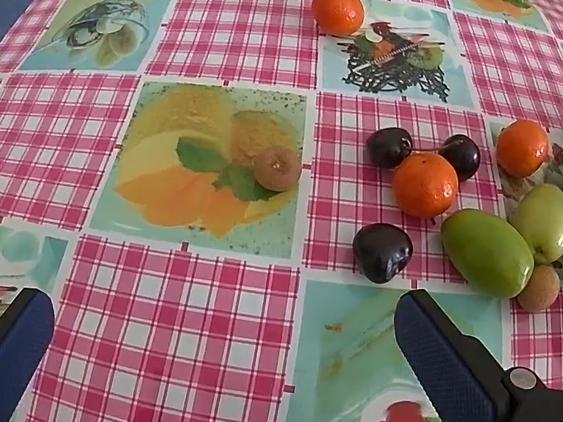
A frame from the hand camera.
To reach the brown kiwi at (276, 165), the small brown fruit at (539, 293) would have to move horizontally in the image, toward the left.
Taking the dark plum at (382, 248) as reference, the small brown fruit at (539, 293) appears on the right side in the photo.
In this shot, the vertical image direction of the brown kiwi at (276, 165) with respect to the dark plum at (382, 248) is up.
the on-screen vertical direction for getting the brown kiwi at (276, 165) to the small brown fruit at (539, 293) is down
